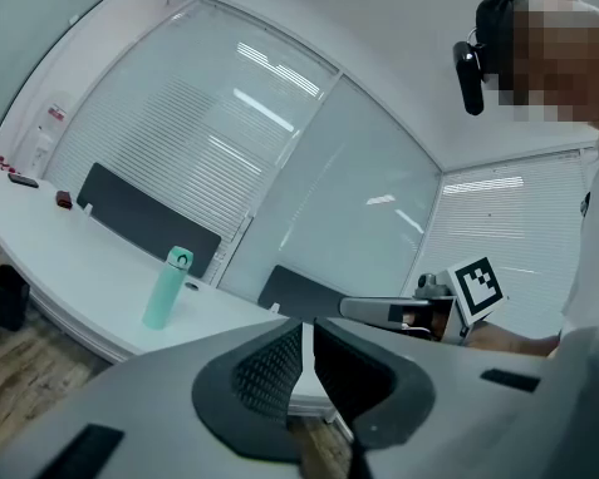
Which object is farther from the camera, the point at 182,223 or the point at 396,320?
the point at 182,223

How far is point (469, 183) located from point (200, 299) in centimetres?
200.7

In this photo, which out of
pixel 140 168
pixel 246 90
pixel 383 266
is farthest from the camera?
pixel 383 266

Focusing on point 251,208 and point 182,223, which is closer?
point 182,223

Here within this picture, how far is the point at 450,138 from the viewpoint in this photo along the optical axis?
1420 mm

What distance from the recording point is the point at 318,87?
3.396 feet

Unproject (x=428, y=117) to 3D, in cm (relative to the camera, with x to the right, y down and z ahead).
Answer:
(119.2, -112.3, 133.2)

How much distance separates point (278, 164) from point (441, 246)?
53.34 inches

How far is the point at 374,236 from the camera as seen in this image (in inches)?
49.18

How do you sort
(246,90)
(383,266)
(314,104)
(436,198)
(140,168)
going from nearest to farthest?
(140,168) < (246,90) < (314,104) < (383,266) < (436,198)

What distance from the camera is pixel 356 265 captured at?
1.22 metres

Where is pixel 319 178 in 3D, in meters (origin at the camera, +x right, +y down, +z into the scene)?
(0.119, -0.363, 1.088)

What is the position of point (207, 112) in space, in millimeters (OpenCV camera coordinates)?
(-508, -686, 855)

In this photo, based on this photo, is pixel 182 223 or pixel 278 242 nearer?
pixel 182 223

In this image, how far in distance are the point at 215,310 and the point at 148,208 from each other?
58.3cm

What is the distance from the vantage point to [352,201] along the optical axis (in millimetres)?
1171

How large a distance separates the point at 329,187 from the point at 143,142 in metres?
1.08

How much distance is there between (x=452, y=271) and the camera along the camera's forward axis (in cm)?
17.0

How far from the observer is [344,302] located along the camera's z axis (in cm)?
20.3

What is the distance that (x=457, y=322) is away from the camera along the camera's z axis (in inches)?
5.81

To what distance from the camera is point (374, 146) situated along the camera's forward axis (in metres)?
1.20

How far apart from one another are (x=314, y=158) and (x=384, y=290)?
1.06 metres

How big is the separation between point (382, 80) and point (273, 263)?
1630 mm
